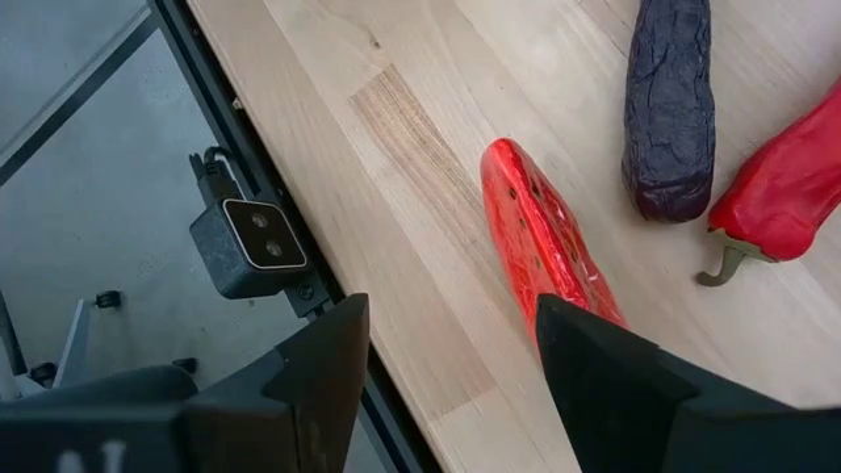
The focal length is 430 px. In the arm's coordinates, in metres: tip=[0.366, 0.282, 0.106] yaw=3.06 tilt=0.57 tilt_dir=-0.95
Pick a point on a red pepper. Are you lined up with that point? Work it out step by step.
Red pepper: at (549, 267)
Going straight down, the gripper lands at: (518, 289)
Error right in the picture ≈ 0.017 m
Error up in the picture ≈ 0.010 m
Picture right, in the arm's axes = (cos(yaw), sin(yaw)) = (cos(3.06), sin(3.06)) = (-0.997, 0.082)
Picture up, in the arm's axes = (-sin(yaw), cos(yaw)) = (-0.082, -0.997)
Move = error right · picture right + error up · picture up = 0.017 · (-0.997, 0.082) + 0.010 · (-0.082, -0.997) = (-0.018, -0.009) m
New position = tip + move = (0.366, 0.282) + (-0.018, -0.009) = (0.348, 0.273) m
Length of the move = √((-0.018)² + (-0.009)²) = 0.02012 m
Lined up (within 0.02 m)? 0.02012 ≥ 0.02, so no
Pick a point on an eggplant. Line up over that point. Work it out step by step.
Eggplant: at (670, 105)
Going straight down, the gripper lands at: (518, 289)
Error right in the picture ≈ 0.062 m
Error up in the picture ≈ 0.075 m
Picture right, in the arm's axes = (cos(yaw), sin(yaw)) = (cos(3.06), sin(3.06)) = (-0.997, 0.082)
Picture up, in the arm's axes = (-sin(yaw), cos(yaw)) = (-0.082, -0.997)
Move = error right · picture right + error up · picture up = 0.062 · (-0.997, 0.082) + 0.075 · (-0.082, -0.997) = (-0.068, -0.070) m
New position = tip + move = (0.366, 0.282) + (-0.068, -0.070) = (0.298, 0.212) m
Length of the move = √((-0.068)² + (-0.070)²) = 0.098 m
Lined up already (within 0.02 m)? 0.098 ≥ 0.02, so no
